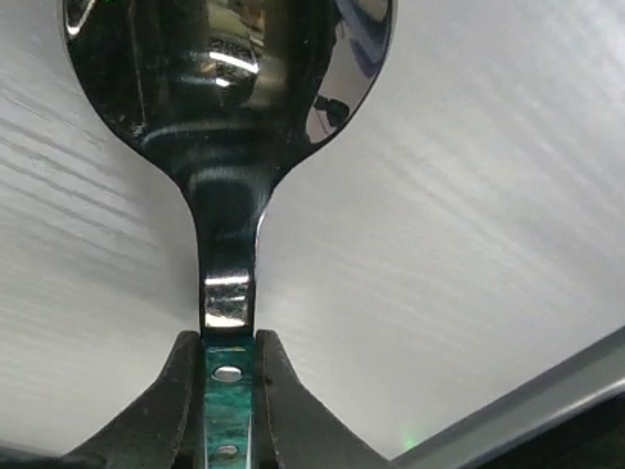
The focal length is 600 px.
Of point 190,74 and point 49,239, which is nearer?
point 190,74

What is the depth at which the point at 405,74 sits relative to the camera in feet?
0.379

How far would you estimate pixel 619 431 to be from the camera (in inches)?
9.32

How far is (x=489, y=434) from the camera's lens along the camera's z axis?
23.8cm

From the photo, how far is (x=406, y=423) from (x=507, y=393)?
0.036 m

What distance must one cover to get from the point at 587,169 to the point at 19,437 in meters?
0.174

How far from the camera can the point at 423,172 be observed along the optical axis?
133 mm

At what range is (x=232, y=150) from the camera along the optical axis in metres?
0.103

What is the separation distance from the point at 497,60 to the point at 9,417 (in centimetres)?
15.8

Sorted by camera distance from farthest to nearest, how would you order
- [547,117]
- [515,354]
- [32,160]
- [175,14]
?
[515,354] > [547,117] > [32,160] > [175,14]

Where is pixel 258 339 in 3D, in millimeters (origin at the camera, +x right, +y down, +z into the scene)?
(-12, 24, 134)

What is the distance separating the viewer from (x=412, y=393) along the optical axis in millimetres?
200

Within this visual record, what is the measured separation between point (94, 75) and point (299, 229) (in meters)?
0.060

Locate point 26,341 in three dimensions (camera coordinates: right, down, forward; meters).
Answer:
(-0.072, 0.027, 0.145)

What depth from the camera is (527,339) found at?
0.190m

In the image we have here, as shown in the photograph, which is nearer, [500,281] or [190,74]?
[190,74]

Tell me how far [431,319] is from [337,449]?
0.323 feet

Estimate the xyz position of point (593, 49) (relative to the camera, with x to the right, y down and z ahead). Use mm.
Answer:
(53, -35, 121)

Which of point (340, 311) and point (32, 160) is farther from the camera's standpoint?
point (340, 311)

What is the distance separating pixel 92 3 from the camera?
86 mm

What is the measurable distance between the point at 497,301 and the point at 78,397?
12.2 cm

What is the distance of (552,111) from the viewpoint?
0.424 feet

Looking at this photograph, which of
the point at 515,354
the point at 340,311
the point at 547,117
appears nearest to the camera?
the point at 547,117
